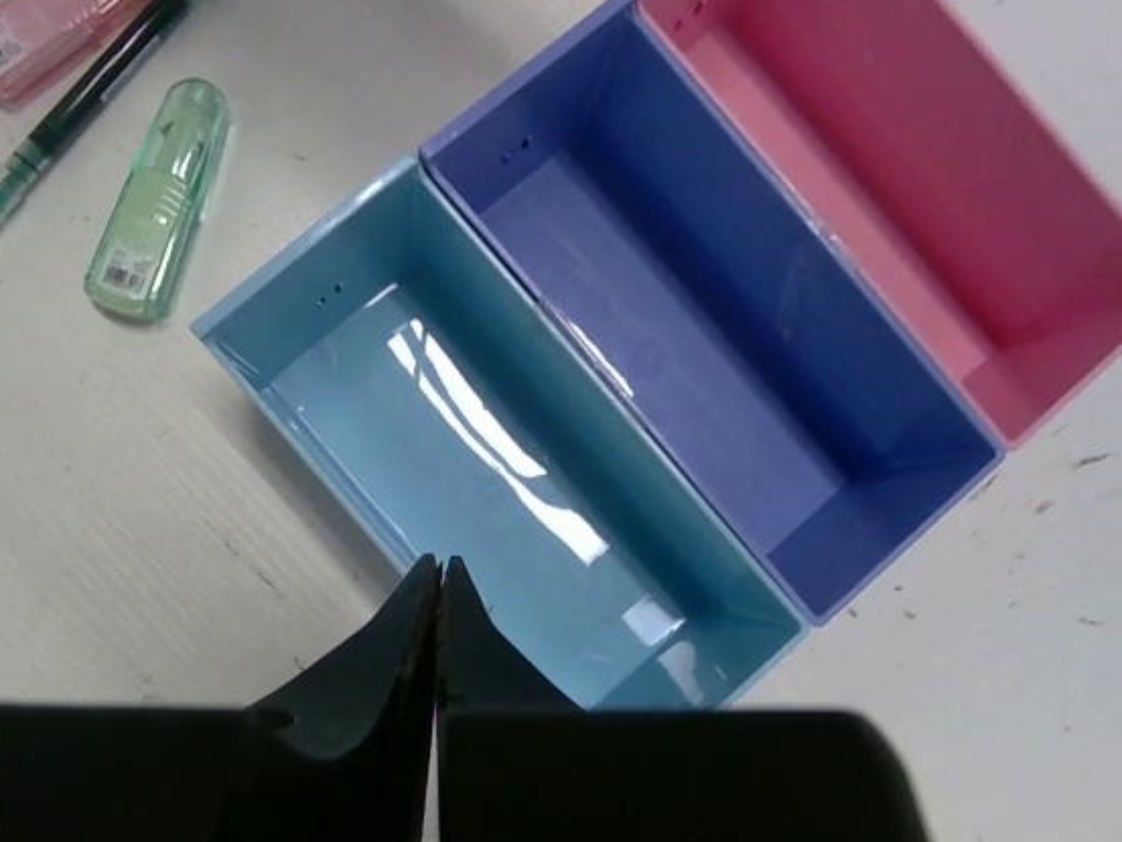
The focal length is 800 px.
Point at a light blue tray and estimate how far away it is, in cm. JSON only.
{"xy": [384, 341], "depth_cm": 27.7}
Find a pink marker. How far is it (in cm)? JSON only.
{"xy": [19, 47], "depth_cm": 26.4}
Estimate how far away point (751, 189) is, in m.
0.227
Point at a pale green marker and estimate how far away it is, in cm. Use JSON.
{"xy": [141, 256], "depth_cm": 26.4}
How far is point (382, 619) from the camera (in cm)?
11.2
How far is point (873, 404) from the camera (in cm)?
25.0
